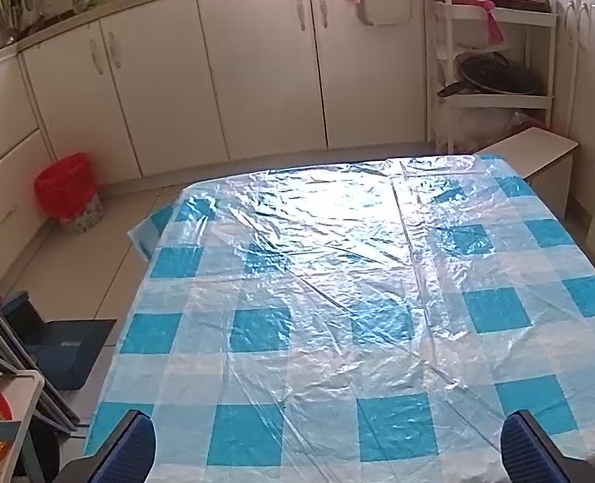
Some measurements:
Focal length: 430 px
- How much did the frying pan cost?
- The photo can't tell me that.
- How far from the camera would you say the checked table @ (385, 328) is, in inches?
- 14.6in
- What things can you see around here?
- Covered table, cabinets, bin with red liner, shelf, pan.
- Tell me the distance between the spot at pixel (320, 47) and the checked table @ (385, 328). Use inches.
- 48.5in
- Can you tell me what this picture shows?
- It shows a kitchen with a table under a shiny blue-and-white checked plastic cover, in front of pale cabinets and a corner shelf holding a pan.
